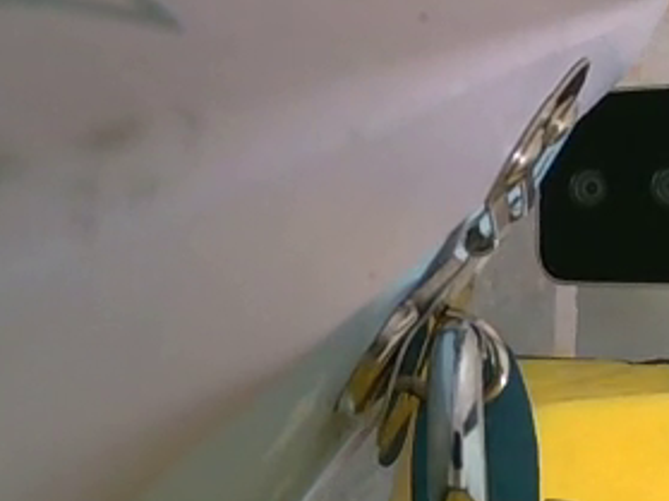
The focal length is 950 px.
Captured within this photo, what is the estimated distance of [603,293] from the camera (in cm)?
20.5

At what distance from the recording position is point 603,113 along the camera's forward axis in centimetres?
19.3

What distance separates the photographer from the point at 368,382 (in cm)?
9.1

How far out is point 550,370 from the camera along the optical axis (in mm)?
137

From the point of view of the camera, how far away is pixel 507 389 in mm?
88

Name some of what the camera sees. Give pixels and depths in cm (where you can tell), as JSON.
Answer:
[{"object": "padlock", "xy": [463, 456], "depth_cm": 7.9}, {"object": "pale-blue cartoon-printed tin", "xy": [77, 133]}]

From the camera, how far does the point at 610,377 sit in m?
0.13

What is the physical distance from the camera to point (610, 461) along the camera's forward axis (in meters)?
0.11
